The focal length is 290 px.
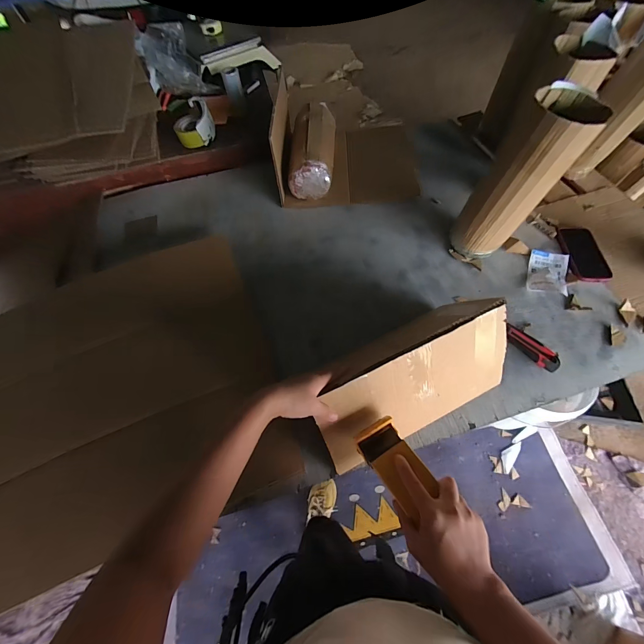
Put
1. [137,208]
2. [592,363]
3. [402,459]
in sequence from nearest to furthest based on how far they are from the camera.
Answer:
[402,459] → [592,363] → [137,208]

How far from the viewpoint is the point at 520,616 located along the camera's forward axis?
270mm

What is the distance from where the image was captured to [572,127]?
1.418 ft

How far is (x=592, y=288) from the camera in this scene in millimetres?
654

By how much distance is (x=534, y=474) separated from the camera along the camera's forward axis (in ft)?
3.676

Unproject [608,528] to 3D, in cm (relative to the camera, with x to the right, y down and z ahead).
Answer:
(100.7, 72.6, 103.5)

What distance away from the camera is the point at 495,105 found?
0.855 meters

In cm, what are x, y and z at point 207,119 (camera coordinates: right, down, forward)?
(-33.0, -58.4, 85.1)

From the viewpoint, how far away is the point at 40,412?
0.669 m

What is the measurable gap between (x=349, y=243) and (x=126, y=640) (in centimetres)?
73.6

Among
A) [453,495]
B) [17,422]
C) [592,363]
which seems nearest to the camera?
[453,495]

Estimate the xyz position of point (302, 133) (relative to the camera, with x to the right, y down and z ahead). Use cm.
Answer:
(-5.4, -51.7, 80.7)

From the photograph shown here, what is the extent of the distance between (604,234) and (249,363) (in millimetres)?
944

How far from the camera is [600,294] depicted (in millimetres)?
648

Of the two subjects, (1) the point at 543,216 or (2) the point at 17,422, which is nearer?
(2) the point at 17,422

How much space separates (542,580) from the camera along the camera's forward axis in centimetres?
97.1

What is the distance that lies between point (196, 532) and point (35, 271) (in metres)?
0.980

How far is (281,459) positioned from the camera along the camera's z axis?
534 mm

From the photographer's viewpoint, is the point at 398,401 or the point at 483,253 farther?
the point at 483,253

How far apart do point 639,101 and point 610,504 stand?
1.281 m

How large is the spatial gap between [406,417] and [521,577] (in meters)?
0.985

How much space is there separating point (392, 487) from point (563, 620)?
44.23 inches

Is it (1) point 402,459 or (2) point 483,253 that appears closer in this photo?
(1) point 402,459
